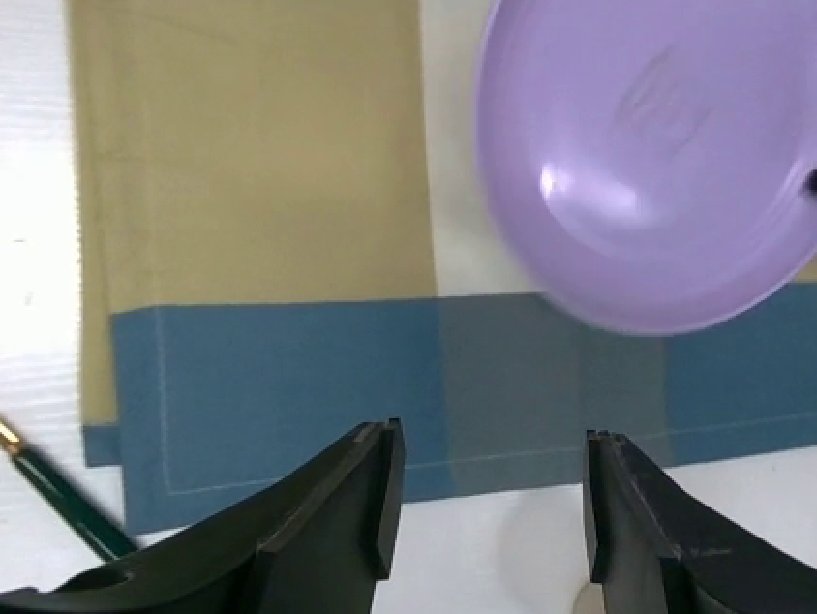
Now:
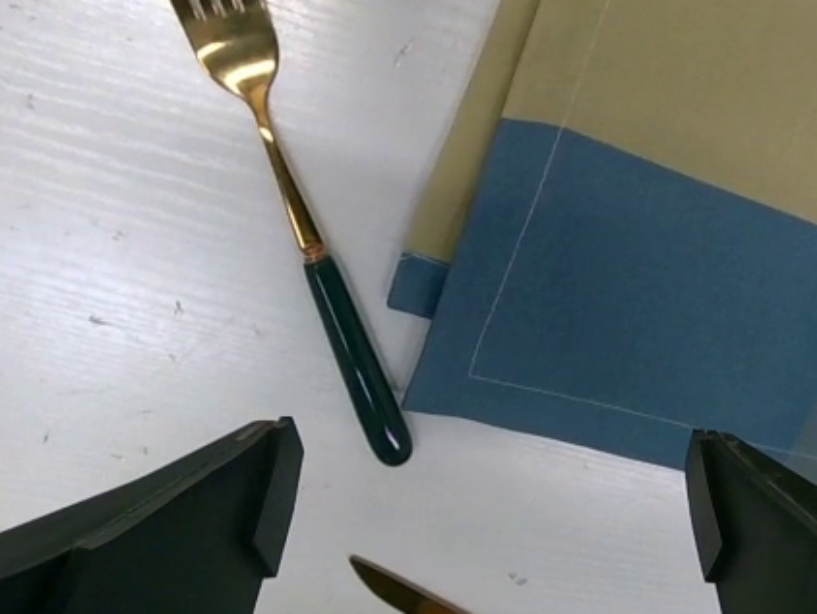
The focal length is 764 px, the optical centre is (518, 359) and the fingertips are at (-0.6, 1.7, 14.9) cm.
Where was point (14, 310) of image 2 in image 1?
out of view
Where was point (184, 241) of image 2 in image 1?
out of view
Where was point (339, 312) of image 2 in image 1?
[54, 484]
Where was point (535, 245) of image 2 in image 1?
[177, 387]
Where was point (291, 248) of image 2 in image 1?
out of view
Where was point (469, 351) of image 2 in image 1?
[160, 477]
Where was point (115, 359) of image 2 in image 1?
out of view
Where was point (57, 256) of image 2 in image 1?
out of view
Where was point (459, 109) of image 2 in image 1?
[83, 318]
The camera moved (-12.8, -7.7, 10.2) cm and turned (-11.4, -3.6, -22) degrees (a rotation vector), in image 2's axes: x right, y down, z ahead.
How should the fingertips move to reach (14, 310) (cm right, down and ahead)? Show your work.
In image 1: out of view, so can't triangulate
Depth by eye ≈ 24.2 cm
Right of the camera ≈ -16.2 cm
Down from the camera ≈ -1.6 cm
Offset = (right, down, depth) − fingertips = (-16.2, -1.6, 24.2) − (-0.6, 1.7, 14.9) = (-15.6, -3.3, 9.3) cm
Between the fingers? no
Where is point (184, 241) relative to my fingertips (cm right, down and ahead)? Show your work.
In image 1: out of view, so can't triangulate
Depth by eye ≈ 24.2 cm
Right of the camera = (x − centre x) × depth ÷ focal length = (184 − 518) × 24.2 ÷ 764 = -10.6 cm
Down from the camera = (y − centre y) × depth ÷ focal length = (241 − 359) × 24.2 ÷ 764 = -3.7 cm
Offset = (right, down, depth) − fingertips = (-10.6, -3.7, 24.2) − (-0.6, 1.7, 14.9) = (-10.0, -5.4, 9.3) cm
Between the fingers? no
